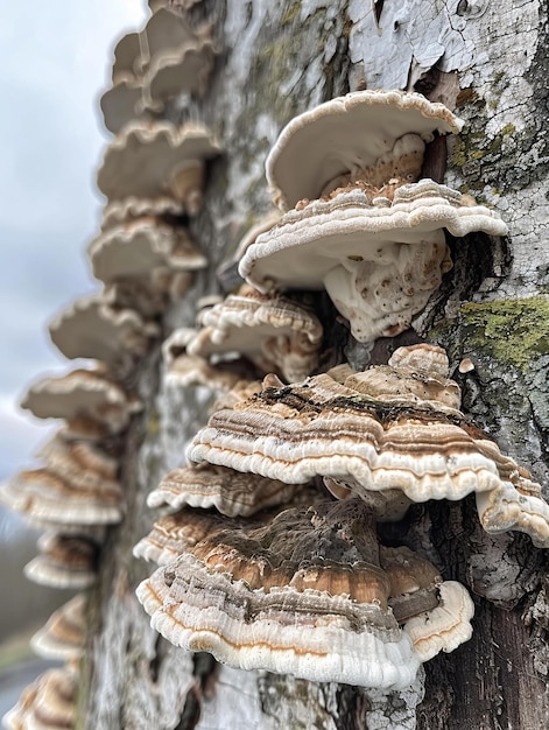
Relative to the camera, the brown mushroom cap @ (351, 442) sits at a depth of 24 cm.
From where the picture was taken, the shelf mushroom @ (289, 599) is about 25 cm away.
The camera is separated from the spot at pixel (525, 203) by 31 cm.
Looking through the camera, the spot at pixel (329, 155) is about 35 cm away.
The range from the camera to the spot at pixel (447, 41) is 34 cm.
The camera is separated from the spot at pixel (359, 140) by 33 cm.
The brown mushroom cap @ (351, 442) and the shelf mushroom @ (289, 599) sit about 6 cm from each other.
